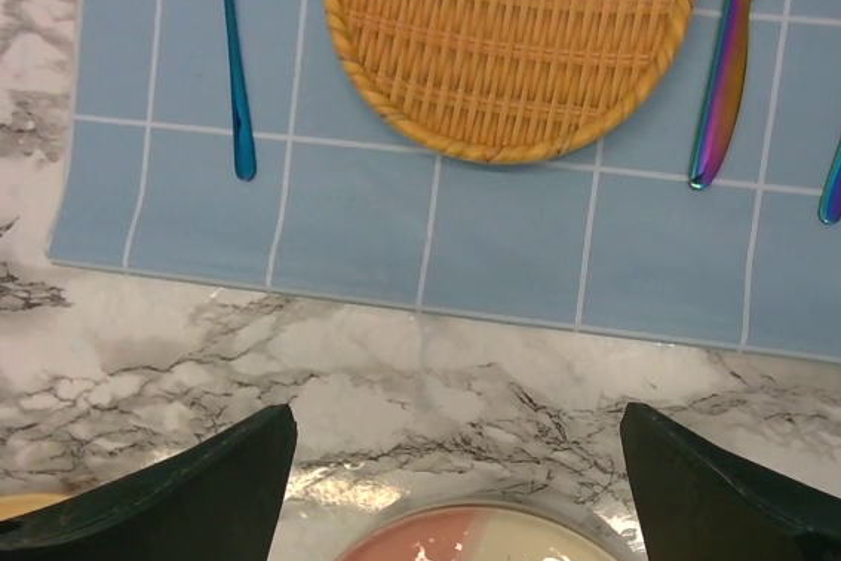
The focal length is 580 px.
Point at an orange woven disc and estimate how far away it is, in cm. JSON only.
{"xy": [493, 71], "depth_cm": 28.9}
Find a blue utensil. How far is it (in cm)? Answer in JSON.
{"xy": [245, 156], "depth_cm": 31.4}
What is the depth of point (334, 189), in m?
0.311
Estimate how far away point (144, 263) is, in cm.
32.0
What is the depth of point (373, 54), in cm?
28.7
